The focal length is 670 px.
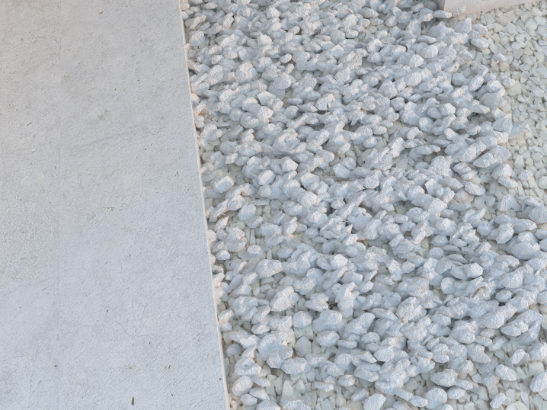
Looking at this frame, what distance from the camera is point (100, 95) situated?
210 cm

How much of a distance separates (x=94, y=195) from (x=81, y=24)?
694mm

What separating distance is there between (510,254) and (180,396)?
910mm

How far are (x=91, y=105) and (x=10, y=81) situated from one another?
0.30 m

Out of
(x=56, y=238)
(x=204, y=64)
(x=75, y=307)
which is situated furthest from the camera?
(x=204, y=64)

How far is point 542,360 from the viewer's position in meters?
1.57

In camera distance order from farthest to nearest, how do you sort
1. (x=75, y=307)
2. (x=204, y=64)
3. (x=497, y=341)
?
(x=204, y=64) → (x=75, y=307) → (x=497, y=341)

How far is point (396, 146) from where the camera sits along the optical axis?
6.28ft

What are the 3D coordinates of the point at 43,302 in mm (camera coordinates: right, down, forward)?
(-597, 252, 1735)

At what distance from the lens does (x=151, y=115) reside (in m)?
2.03

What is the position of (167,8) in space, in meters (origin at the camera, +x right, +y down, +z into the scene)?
(-0.35, -0.65, 2.28)

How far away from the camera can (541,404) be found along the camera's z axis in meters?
1.52

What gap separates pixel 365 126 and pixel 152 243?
2.27 ft

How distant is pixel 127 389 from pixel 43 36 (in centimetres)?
127

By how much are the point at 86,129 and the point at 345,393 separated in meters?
1.09

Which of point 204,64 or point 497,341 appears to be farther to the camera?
point 204,64

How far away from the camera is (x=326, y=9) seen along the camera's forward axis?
2273 mm

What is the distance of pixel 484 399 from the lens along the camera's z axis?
154 cm

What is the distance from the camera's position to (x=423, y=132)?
197cm

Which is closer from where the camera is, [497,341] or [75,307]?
[497,341]

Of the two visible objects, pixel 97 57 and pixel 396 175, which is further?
pixel 97 57

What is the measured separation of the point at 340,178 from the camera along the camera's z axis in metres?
1.91

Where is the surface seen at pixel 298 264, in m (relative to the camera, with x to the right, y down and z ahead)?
(0.06, 0.16, 1.75)
